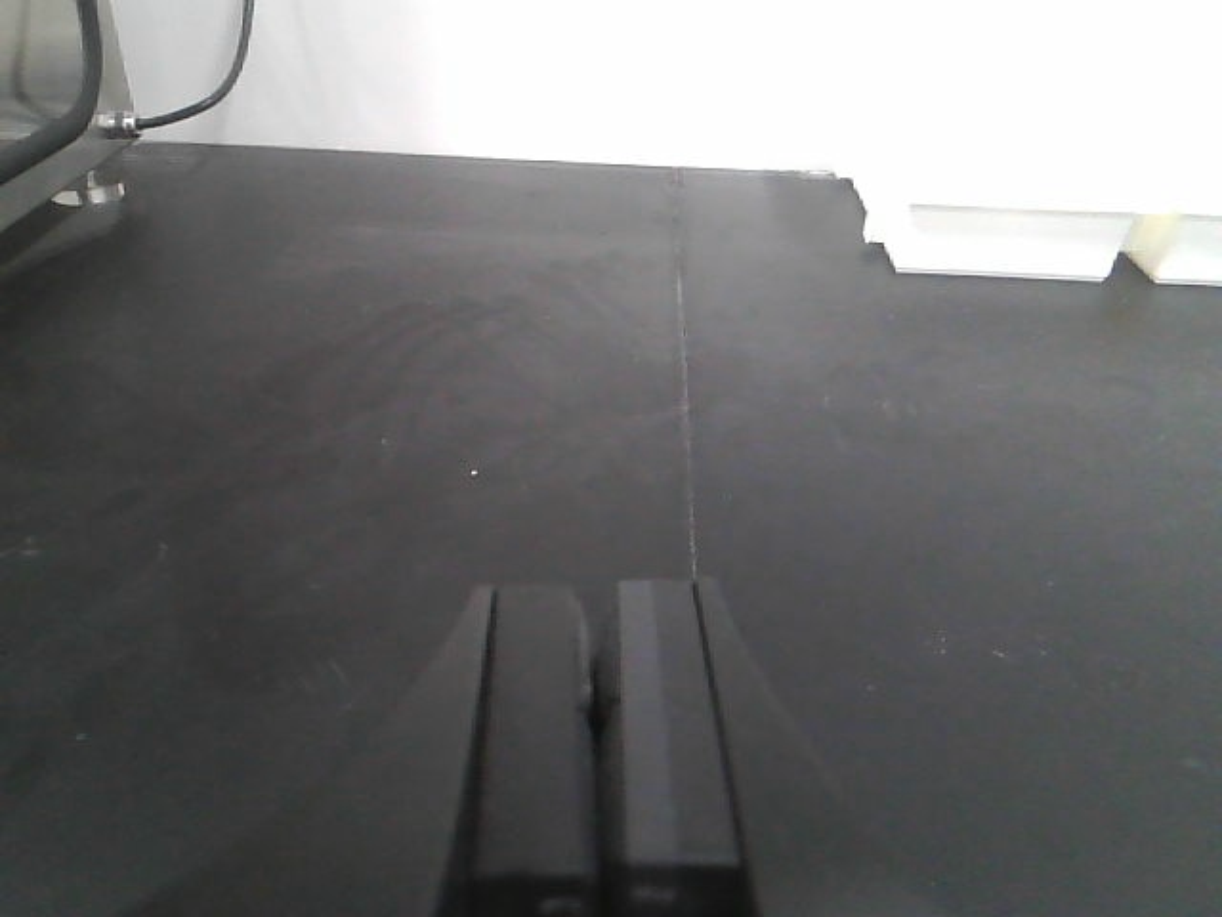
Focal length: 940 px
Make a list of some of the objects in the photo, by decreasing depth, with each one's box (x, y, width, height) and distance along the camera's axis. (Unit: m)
gray metal machine: [0, 0, 132, 231]; 0.647 m
white box: [855, 181, 279, 102]; 0.584 m

